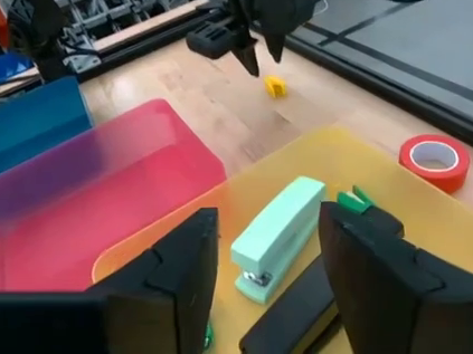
In pixel coordinates, is x of the red roll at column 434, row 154 minus x of the pale green stapler positive or negative? Answer: positive
From the camera's view, which side of the red roll should I push, left or right, to slide it away from the pale green stapler? Answer: left
